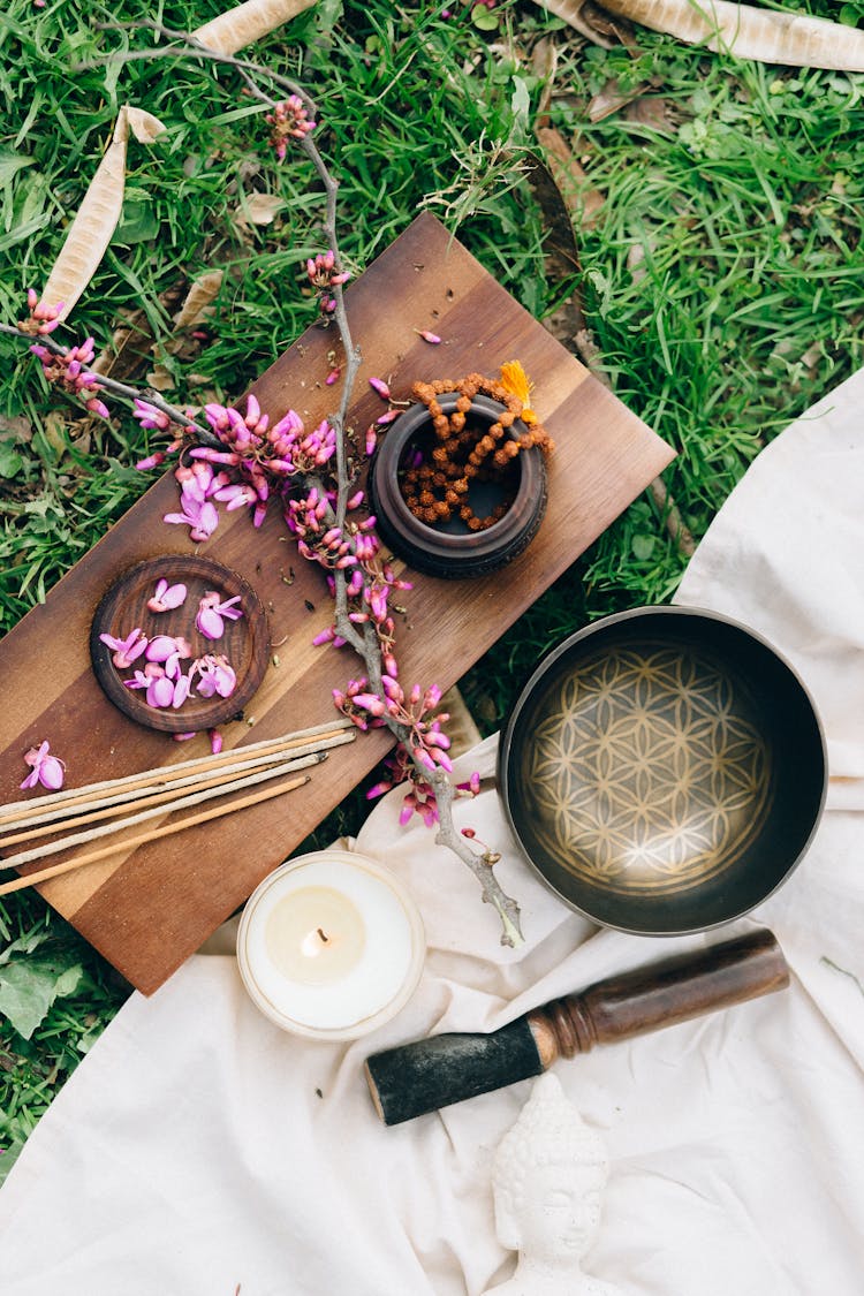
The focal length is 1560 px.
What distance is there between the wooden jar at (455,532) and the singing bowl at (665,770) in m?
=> 0.152 metres
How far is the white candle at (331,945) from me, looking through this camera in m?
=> 0.689 metres
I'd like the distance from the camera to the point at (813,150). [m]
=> 0.760 metres
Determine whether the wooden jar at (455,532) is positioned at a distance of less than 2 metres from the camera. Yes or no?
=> yes
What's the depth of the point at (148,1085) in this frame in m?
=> 0.696 metres
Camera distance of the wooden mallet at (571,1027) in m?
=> 0.696 metres
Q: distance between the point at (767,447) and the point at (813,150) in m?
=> 0.155 metres
